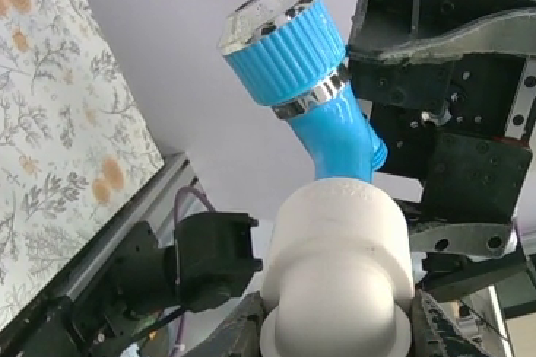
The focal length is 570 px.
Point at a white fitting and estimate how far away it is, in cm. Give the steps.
Position in the image: (336, 290)
Edge pixels: (263, 327), (409, 331)
Size in pixels = √((409 − 263)² + (331 − 327)²) = 146 px
Physical size ≈ 3.2 cm
Distance from the camera = focal length × physical size ÷ size in pixels = 570 × 3.2 ÷ 146 = 12.5 cm
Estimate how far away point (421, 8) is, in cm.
25.5
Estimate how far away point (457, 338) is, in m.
0.11
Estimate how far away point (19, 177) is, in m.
0.50
